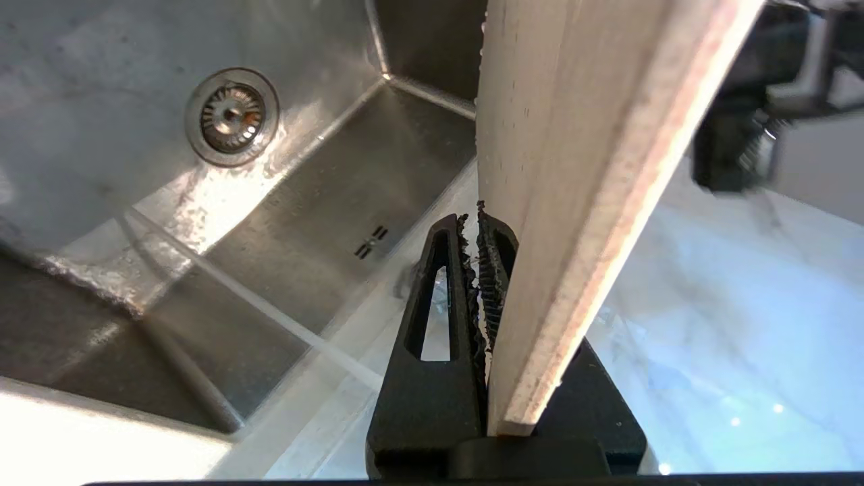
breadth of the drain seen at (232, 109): 11.5 cm
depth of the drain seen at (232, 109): 49.3 cm
